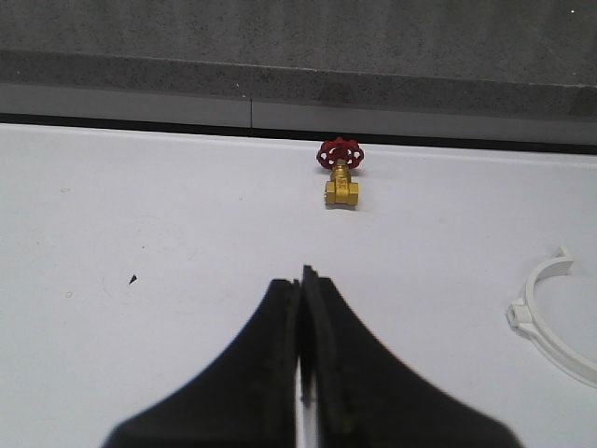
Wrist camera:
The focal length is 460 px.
Operator: Which one's nearer, the surface at (271, 124) or the surface at (384, 397)? Return JSON.
Robot: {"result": "surface at (384, 397)"}
Operator: depth of the surface at (301, 195)
[cm] Return JSON.
Robot: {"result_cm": 49.7}
Operator: For my depth test, please say which of the surface at (28, 277) and the surface at (159, 59) is the farther object. Return JSON.
Robot: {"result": "surface at (159, 59)"}
Operator: Estimate the distance that separates the surface at (301, 195) and the surface at (28, 277). [cm] Return JSON.
Robot: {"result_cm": 26.6}
Operator: How far are the surface at (271, 124) and the surface at (384, 397) from each other? [cm] Return JSON.
Robot: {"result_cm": 51.8}
Operator: How far from the camera would you say the surface at (62, 296) is? [cm] Return JSON.
Robot: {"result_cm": 38.5}
Operator: Work out how far the surface at (211, 181) is from the camera's viewpoint. [cm] Return JSON.
Robot: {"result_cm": 50.6}
Operator: How long would a straight line from the surface at (211, 181) to the surface at (62, 296) be? [cm] Return JSON.
Robot: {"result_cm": 18.7}
